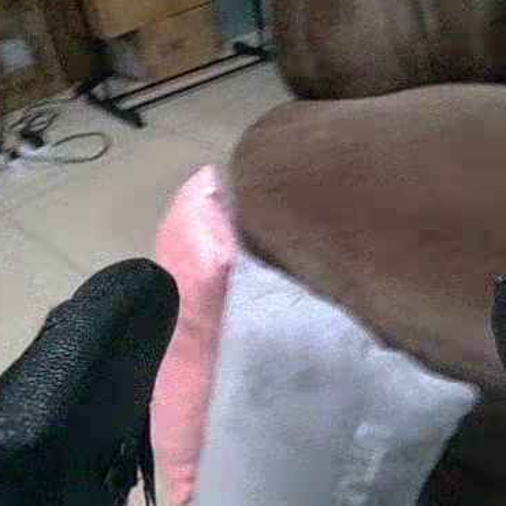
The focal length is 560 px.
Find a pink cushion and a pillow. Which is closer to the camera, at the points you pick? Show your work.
Pink cushion: at (194, 237), depth ≈ 64.1 cm
Pillow: at (331, 425), depth ≈ 43.5 cm
Depths: 43.5 < 64.1
Answer: pillow
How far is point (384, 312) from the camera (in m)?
0.496
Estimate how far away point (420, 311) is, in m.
0.479
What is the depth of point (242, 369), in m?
0.506
